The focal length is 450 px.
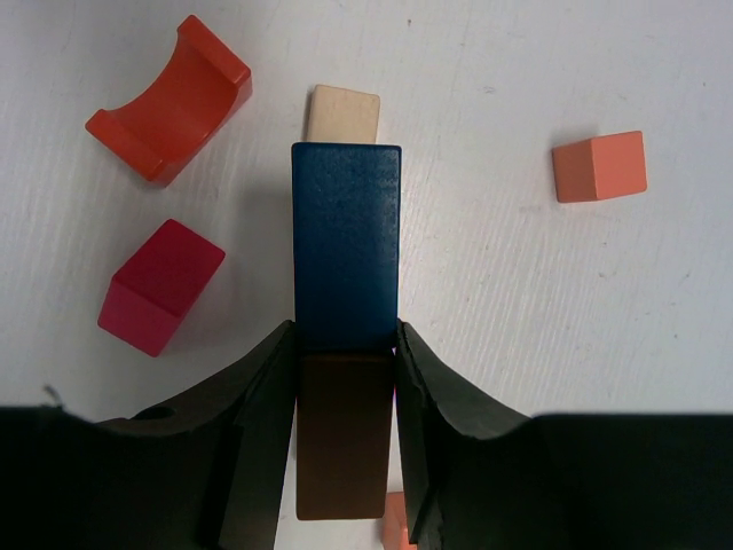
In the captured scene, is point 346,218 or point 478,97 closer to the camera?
point 346,218

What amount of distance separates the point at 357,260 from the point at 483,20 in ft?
0.547

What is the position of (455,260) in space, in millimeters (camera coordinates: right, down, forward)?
(46, -11, 232)

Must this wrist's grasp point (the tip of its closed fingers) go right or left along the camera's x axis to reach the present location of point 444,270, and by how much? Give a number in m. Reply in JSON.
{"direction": "right", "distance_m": 0.047}

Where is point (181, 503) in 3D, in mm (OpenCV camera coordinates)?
(-24, 29, 58)

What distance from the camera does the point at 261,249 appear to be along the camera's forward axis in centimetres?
21.0

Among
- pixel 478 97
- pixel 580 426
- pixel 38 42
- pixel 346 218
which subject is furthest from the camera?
pixel 478 97

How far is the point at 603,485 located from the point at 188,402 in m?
0.071

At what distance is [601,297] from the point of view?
254mm

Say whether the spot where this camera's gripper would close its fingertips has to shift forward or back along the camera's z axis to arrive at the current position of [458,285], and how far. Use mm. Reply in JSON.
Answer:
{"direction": "forward", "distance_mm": 85}

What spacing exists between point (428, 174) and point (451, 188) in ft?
0.046

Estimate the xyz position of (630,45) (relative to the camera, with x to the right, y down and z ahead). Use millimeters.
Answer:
(143, -128, 241)

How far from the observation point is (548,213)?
0.792ft

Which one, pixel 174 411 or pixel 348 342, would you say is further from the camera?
pixel 348 342

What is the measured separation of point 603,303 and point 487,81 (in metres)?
0.139

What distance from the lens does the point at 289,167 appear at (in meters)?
0.209

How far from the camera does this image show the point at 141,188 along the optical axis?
19.6cm

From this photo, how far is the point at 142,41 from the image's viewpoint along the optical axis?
190mm

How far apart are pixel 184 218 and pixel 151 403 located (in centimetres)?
8.7

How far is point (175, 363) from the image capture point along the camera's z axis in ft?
0.681

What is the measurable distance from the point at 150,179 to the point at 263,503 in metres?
0.130

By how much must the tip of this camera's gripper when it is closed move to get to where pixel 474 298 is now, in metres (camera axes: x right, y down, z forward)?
(0.063, -0.008, 0.088)

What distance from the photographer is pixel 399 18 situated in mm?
212

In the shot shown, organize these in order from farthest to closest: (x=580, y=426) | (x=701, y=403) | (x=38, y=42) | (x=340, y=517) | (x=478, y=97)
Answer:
(x=701, y=403) > (x=478, y=97) > (x=38, y=42) > (x=340, y=517) > (x=580, y=426)

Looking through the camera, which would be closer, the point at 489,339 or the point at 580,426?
the point at 580,426

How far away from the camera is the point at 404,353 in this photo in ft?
0.378

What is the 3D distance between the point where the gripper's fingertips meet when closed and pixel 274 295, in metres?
0.076
